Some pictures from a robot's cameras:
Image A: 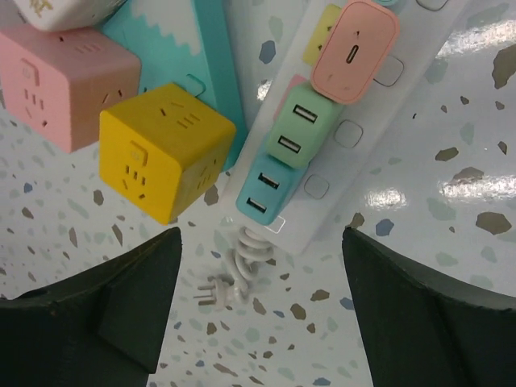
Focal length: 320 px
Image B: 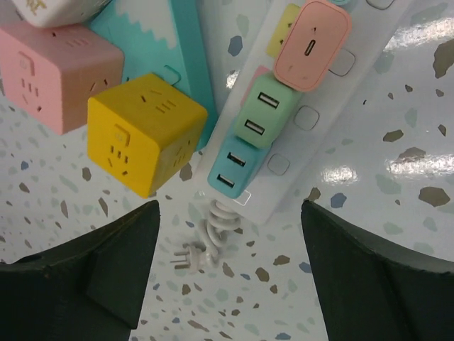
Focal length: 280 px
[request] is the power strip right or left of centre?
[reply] Right
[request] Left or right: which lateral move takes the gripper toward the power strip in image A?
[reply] Right
